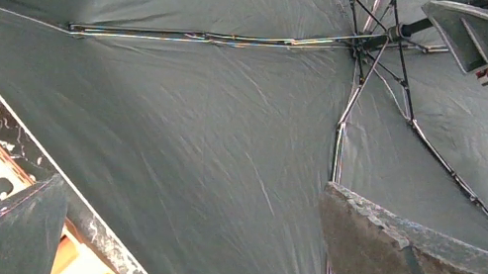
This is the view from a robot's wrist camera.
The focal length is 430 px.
Tell me if the black shaft at pixel (484, 1) is further right than the fingers. (yes/no)
Answer:
yes
